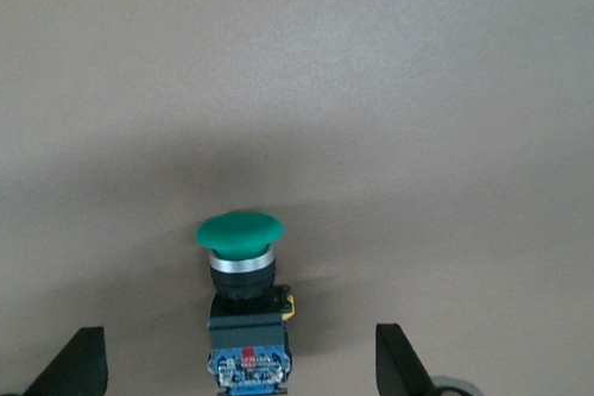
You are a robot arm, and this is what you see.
[request] How far back from the lens is the round green cap?
A: 0.204m B: 0.432m
[reply] A: 0.204m
[request] What's the end-to-end length of the round green cap?
A: 0.022m B: 0.013m C: 0.038m
[reply] C: 0.038m
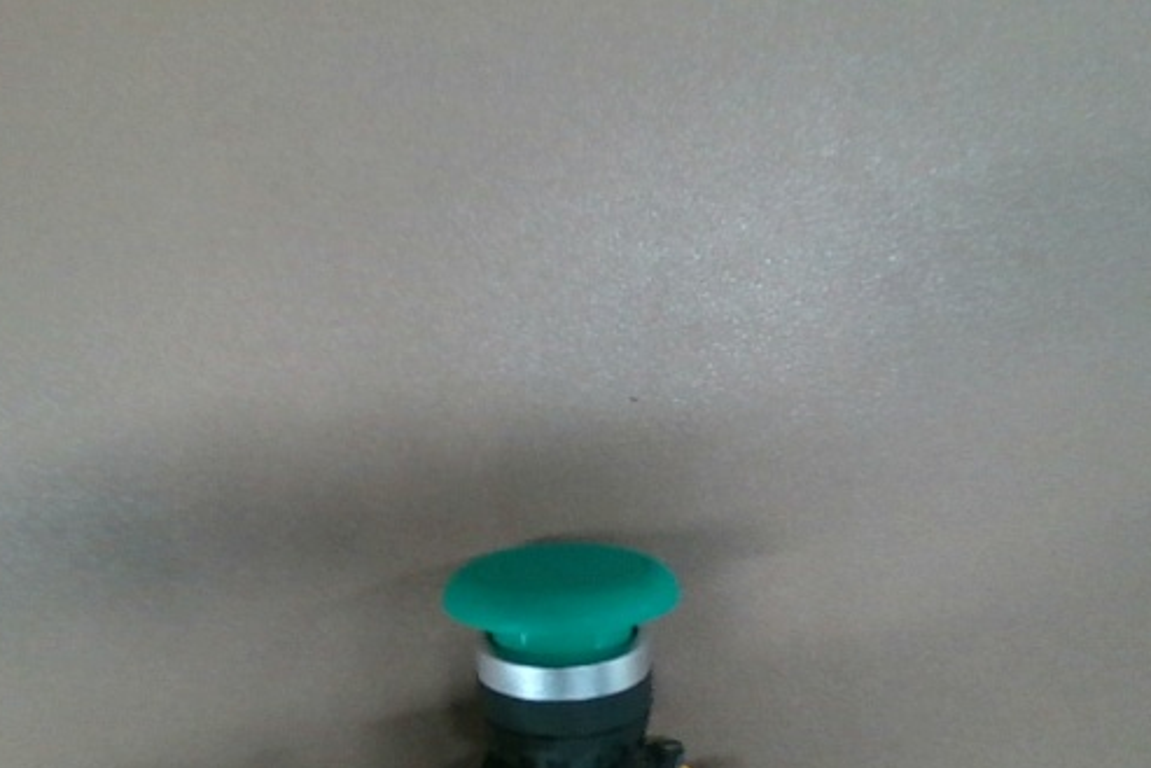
[request] How far back from the lens is the round green cap?
A: 0.327m B: 0.714m C: 0.149m
[reply] C: 0.149m
